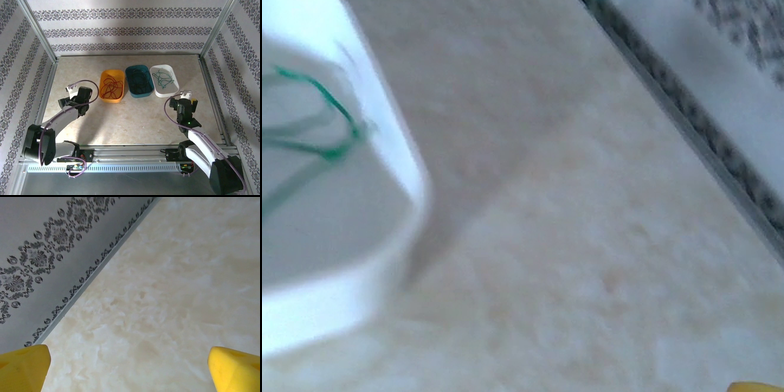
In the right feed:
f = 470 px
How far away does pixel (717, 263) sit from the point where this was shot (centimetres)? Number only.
28.7
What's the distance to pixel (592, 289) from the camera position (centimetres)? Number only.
25.7
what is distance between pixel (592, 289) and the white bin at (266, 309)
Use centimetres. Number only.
16.4
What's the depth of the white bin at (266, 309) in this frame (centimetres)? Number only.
15.4
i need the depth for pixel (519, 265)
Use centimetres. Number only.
25.8
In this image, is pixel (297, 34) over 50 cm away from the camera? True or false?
False
